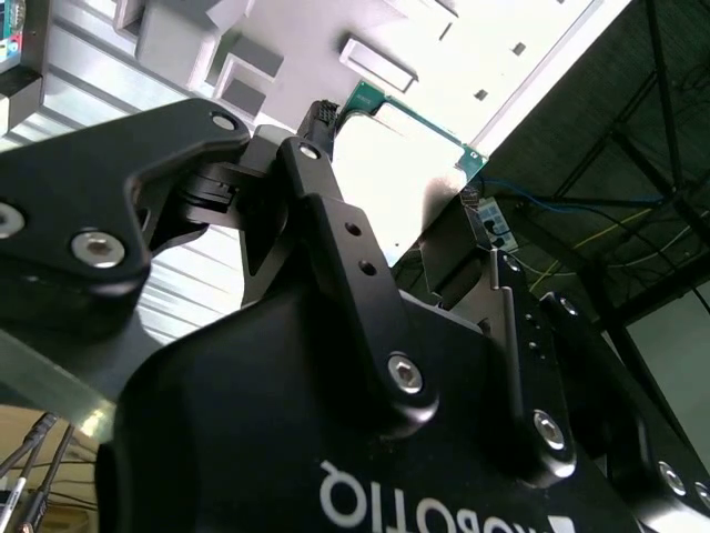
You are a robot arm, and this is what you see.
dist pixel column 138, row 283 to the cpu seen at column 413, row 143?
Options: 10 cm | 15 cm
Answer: 10 cm
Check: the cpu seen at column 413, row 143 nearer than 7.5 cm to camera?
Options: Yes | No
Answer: No
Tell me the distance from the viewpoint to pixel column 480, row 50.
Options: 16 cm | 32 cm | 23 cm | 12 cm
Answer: 32 cm
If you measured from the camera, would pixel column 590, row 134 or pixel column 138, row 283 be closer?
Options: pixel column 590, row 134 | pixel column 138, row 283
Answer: pixel column 138, row 283
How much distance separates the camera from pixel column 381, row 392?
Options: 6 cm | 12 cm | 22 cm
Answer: 6 cm
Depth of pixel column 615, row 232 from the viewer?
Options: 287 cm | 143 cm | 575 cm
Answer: 143 cm
